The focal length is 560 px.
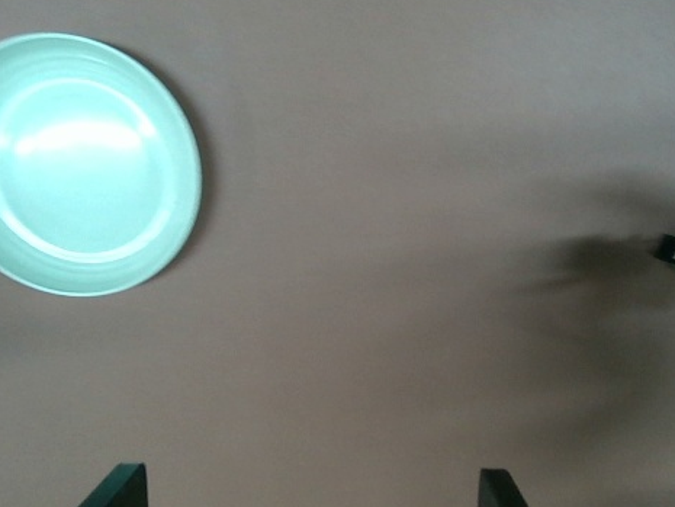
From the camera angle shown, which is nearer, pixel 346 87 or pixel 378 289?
pixel 346 87

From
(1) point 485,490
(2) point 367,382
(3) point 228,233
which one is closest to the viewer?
(1) point 485,490

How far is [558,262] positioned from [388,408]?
20.5cm

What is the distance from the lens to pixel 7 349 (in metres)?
0.492

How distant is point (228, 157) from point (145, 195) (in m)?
0.073

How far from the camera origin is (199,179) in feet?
1.458

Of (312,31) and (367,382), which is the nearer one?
(312,31)

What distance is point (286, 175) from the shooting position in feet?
1.545

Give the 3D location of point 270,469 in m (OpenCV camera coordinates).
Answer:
(-0.064, 0.208, 0.529)

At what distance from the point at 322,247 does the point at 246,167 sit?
0.302 ft

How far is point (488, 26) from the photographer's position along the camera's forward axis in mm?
454

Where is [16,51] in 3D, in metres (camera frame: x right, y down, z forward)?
(-0.235, -0.148, 0.424)

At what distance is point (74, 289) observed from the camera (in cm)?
46.5

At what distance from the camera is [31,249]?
0.463 meters

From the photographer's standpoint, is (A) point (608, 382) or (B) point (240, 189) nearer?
(B) point (240, 189)

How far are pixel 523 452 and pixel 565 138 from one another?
0.981 feet

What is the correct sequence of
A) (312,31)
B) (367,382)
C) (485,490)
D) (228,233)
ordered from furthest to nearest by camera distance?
(367,382)
(228,233)
(312,31)
(485,490)

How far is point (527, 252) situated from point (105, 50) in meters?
0.375

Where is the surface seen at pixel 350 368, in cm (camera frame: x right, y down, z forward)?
(1.2, 10.5, 51.0)

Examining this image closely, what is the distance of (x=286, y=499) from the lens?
0.537 m

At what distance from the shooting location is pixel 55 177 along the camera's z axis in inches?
18.01

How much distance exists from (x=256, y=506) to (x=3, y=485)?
0.780 feet

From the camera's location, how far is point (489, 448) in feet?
1.755
